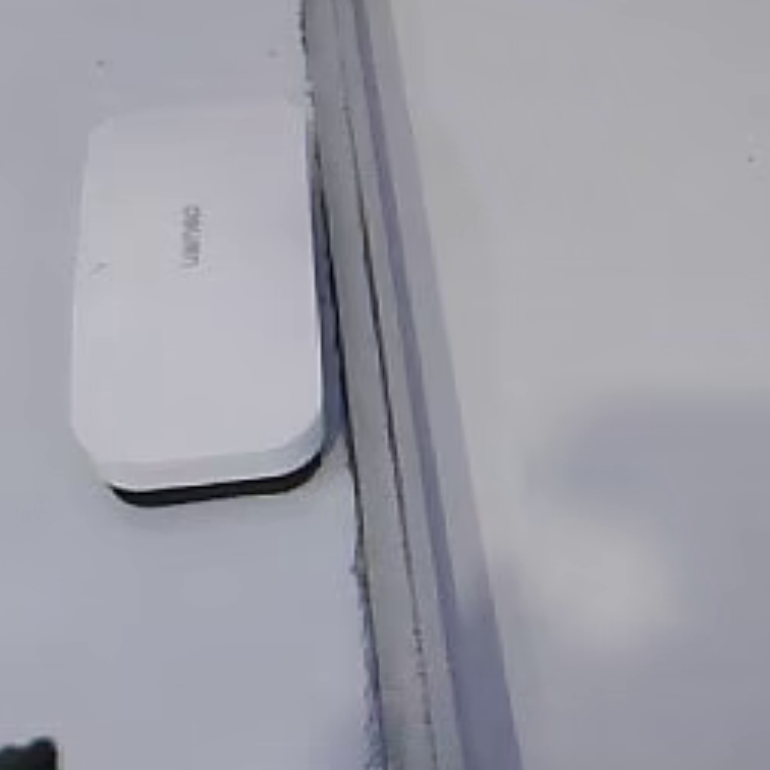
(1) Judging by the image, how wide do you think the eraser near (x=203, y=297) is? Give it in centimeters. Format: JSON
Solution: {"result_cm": 6.1}
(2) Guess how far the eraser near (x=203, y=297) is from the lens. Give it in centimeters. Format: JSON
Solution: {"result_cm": 37.5}
